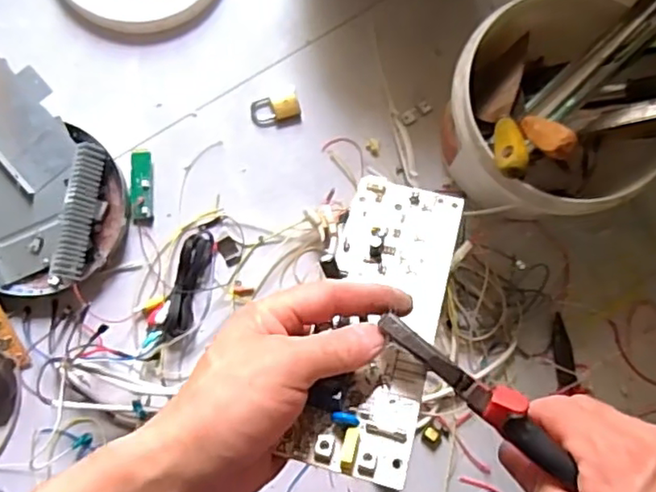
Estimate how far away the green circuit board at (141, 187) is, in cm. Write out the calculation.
Endpoints: (141, 150), (141, 225)
Actual size: about 8.8 cm
Size in pixels = 225 - 150 = 75 px
Focal length: about 620 px
Distance = focal length * actual size / size in pixels = 620 * 8.8 / 75 = 72.7 cm
